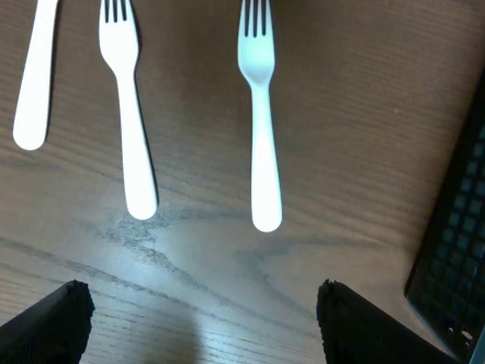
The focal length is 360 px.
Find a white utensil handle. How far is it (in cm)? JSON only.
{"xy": [266, 172], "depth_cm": 25.9}
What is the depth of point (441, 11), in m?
0.25
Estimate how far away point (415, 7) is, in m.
0.25
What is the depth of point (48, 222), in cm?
26.4
